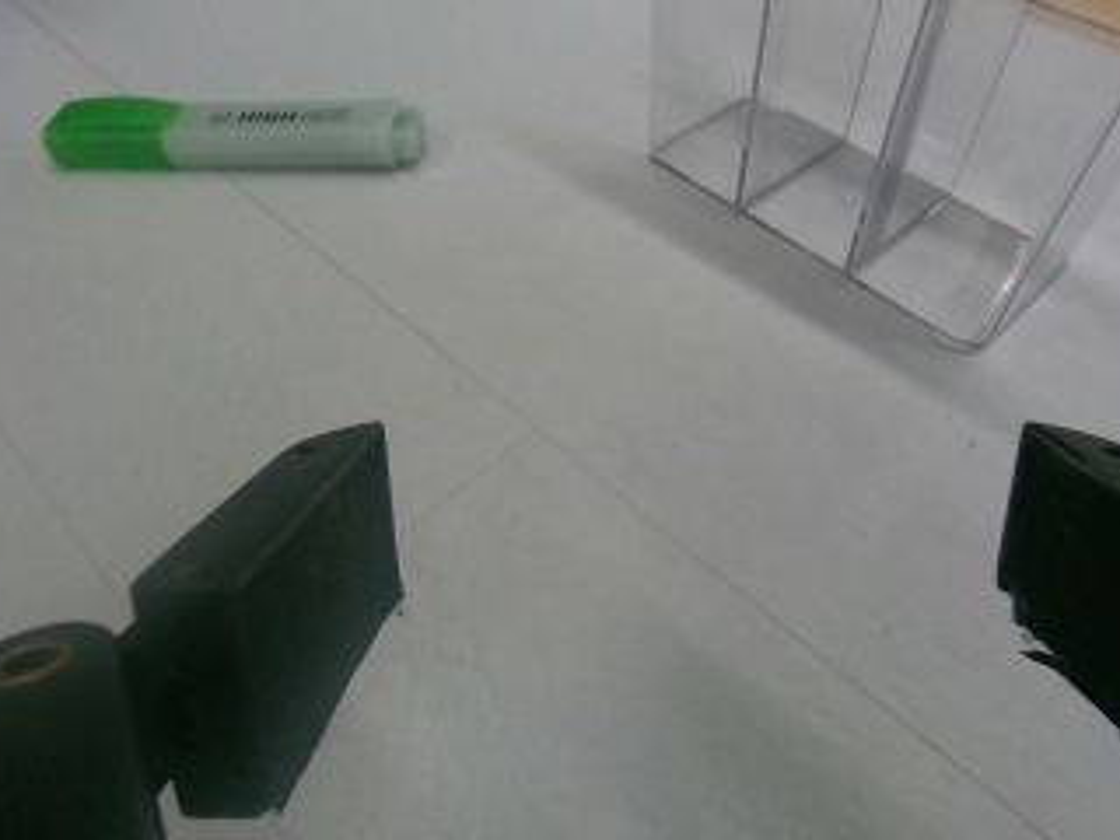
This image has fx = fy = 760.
Exceeds 0.4 inches in width: the highlighter? (Y/N) -> Y.
Estimate the actual length of the highlighter. Tell me briefly. -> I'd guess 4.8 inches.
Quick one: depth of the organiser? Tell me briefly. -> That's 7.2 inches.
Need depth of the highlighter from the camera. Tell me briefly. -> About 9.6 inches.
